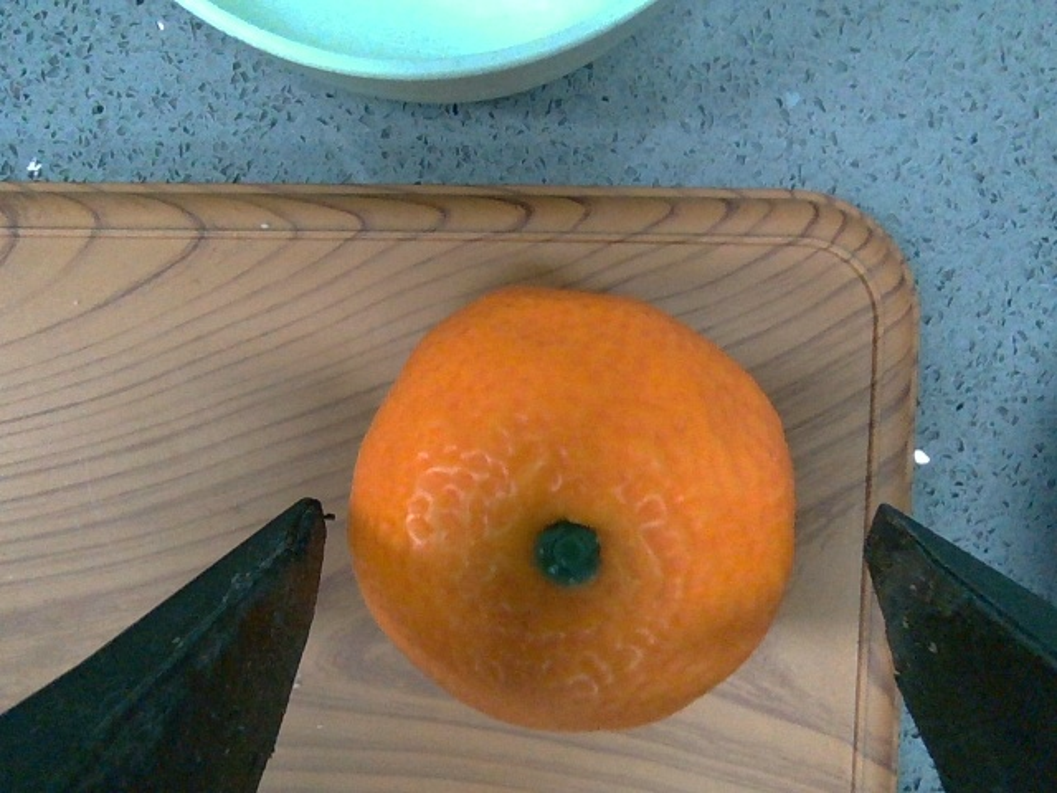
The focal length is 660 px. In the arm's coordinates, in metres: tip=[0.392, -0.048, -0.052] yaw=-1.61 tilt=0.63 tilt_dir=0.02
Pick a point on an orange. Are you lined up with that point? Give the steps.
Orange: at (570, 504)
Spot straight below the gripper: (594, 526)
Offset right in the image: about -0.005 m
Offset up in the image: about 0.004 m
Image right, in the arm's axes = (cos(yaw), sin(yaw)) = (cos(-1.61), sin(-1.61)) = (-0.039, -0.999)
Image up, in the arm's axes = (-sin(yaw), cos(yaw)) = (0.999, -0.039)
Move = offset right * image right + offset up * image up = -0.005 * (-0.039, -0.999) + 0.004 * (0.999, -0.039) = (0.004, 0.005) m
Goal = tip + move = (0.392, -0.048) + (0.004, 0.005) = (0.396, -0.043) m
Length of the move = sqrt(0.004^2 + 0.005^2) = 0.006 m
Lined up (within 0.02 m)? 0.006 < 0.02, so yes
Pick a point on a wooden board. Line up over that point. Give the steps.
Wooden board: at (207, 339)
Spot straight below the gripper: (594, 526)
Offset right in the image: about -0.087 m
Offset up in the image: about 0.037 m
Image right, in the arm's axes = (cos(yaw), sin(yaw)) = (cos(-1.61), sin(-1.61)) = (-0.039, -0.999)
Image up, in the arm's axes = (-sin(yaw), cos(yaw)) = (0.999, -0.039)
Move = offset right * image right + offset up * image up = -0.087 * (-0.039, -0.999) + 0.037 * (0.999, -0.039) = (0.040, 0.085) m
Goal = tip + move = (0.392, -0.048) + (0.040, 0.085) = (0.432, 0.037) m
Length of the move = sqrt(0.040^2 + 0.085^2) = 0.094 m
Lined up before moving (within 0.02 m)? 0.094 >= 0.02, so no
